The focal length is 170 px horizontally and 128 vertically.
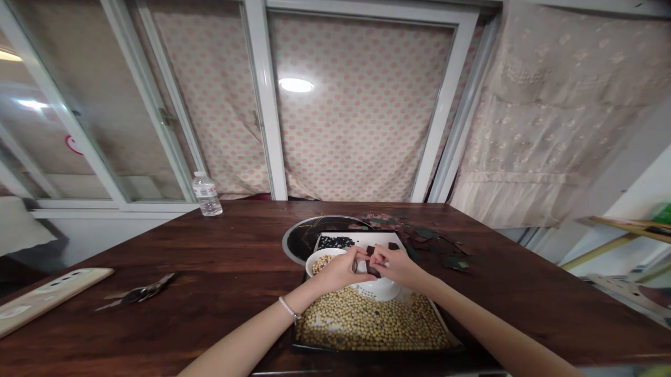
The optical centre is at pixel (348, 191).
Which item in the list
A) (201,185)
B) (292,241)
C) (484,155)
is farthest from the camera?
(484,155)

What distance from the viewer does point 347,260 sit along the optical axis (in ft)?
1.050

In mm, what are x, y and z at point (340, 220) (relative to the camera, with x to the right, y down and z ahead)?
(-31, 153, 648)

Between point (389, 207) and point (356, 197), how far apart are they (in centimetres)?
21.8

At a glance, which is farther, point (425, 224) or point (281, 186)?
point (281, 186)

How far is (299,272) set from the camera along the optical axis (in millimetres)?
384

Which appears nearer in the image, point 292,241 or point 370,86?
point 292,241

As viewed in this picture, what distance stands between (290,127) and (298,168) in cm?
24.1

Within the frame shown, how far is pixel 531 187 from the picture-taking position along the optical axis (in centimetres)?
86.1

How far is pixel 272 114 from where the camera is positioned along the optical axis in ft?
2.196

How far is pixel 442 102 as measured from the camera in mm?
710

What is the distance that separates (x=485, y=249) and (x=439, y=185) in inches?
19.42

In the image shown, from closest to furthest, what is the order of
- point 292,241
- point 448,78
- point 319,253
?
point 319,253, point 292,241, point 448,78

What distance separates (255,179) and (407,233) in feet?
2.521

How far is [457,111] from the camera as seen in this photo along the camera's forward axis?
2.507 ft

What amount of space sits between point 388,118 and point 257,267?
87.5 centimetres

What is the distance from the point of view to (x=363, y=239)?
51.6 cm

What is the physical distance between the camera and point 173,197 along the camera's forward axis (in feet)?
2.913

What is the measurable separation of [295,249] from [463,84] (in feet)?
3.548

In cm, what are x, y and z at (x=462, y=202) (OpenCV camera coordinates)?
(59.8, 8.5, 86.5)

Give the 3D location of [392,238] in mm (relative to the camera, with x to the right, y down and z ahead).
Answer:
(138, 199, 518)

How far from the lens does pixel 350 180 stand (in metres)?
0.891
